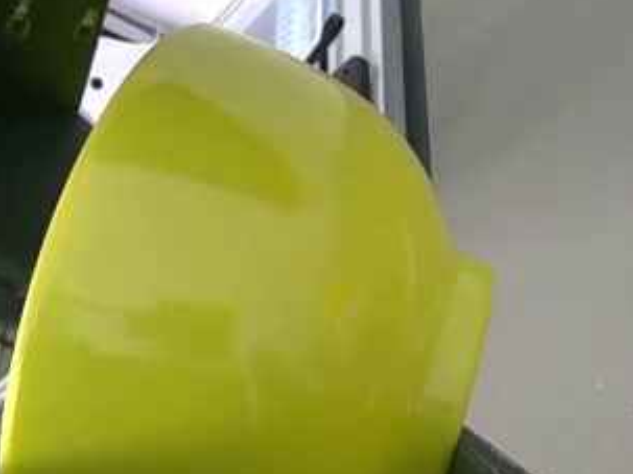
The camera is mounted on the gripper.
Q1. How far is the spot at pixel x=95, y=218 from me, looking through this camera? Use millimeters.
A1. approx. 108 mm

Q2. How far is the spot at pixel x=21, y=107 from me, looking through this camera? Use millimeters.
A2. approx. 154 mm

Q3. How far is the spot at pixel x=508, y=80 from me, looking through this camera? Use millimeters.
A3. approx. 478 mm

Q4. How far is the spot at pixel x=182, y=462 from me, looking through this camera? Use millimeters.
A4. approx. 105 mm

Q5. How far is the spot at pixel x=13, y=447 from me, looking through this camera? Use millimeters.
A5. approx. 103 mm

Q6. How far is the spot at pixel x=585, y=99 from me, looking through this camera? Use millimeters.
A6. approx. 425 mm

